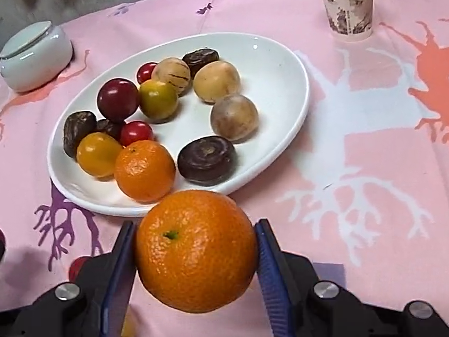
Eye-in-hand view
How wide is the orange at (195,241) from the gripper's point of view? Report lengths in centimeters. 4.1 centimeters.
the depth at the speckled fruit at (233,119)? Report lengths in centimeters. 25.5 centimeters.
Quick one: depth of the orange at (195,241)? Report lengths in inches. 3.9 inches.
